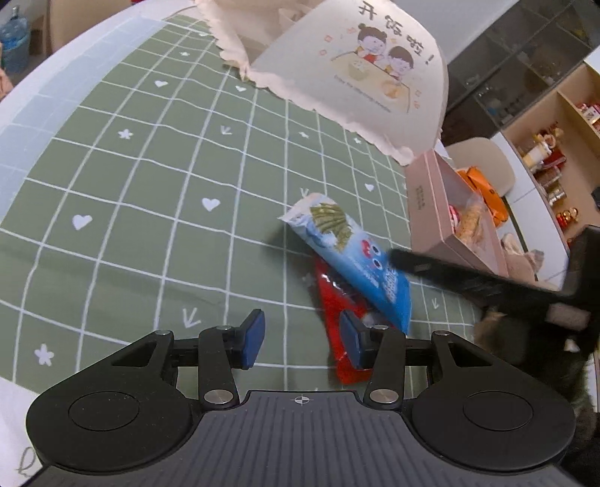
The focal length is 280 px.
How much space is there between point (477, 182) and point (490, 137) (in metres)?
1.140

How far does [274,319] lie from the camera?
0.208 metres

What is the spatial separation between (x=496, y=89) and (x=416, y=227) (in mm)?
1661

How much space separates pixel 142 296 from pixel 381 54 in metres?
0.479

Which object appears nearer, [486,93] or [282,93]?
[282,93]

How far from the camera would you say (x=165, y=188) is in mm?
207

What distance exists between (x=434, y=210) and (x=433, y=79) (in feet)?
0.931

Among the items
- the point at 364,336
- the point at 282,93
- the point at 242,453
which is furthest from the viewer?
the point at 282,93

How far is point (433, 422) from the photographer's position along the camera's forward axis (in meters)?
0.048

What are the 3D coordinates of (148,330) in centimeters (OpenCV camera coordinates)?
(-9.8, 5.3, 15.5)

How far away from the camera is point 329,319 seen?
0.758 ft

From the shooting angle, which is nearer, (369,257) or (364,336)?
(364,336)

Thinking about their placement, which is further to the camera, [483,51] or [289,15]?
[483,51]

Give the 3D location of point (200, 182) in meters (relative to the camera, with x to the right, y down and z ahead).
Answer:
(-0.087, -0.057, 0.229)

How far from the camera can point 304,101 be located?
385mm

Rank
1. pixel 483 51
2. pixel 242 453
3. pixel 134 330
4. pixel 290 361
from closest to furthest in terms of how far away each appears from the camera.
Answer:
pixel 242 453 → pixel 134 330 → pixel 290 361 → pixel 483 51

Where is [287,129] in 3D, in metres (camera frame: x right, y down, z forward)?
(-0.017, -0.148, 0.331)

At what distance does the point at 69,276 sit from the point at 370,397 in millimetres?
187

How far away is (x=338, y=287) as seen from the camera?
239 millimetres

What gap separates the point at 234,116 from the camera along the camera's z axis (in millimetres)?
291

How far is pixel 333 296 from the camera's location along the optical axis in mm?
234

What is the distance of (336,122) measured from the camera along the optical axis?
406mm

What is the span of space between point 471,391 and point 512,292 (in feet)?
0.373
